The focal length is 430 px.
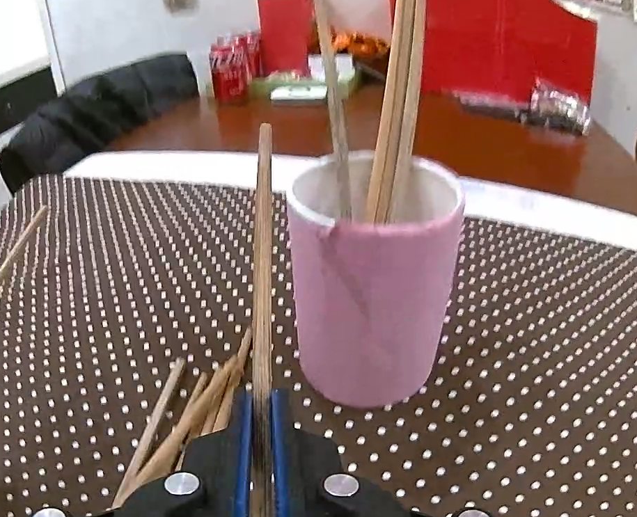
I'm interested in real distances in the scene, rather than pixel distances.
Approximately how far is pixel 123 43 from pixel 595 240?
1261mm

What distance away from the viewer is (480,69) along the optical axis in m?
0.721

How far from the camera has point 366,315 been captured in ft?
0.600

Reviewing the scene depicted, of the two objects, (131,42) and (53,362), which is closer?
(53,362)

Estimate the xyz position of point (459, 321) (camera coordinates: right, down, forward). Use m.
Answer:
(0.092, 0.039, 0.266)

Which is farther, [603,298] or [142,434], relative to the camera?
[603,298]

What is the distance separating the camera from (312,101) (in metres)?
0.709

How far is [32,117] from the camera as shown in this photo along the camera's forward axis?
579 mm

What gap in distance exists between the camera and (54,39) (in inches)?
43.13

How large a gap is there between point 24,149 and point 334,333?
61.1cm

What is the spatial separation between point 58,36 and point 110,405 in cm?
139.9

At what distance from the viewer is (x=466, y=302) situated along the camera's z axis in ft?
0.924

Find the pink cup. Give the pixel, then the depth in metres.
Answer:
[374,304], 0.179 metres

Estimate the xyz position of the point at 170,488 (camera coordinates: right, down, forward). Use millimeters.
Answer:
(-26, 42, 66)

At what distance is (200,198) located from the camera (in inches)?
16.40

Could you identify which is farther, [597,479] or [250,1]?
[250,1]

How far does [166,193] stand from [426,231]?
34.3 cm

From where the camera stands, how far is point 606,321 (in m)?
0.260
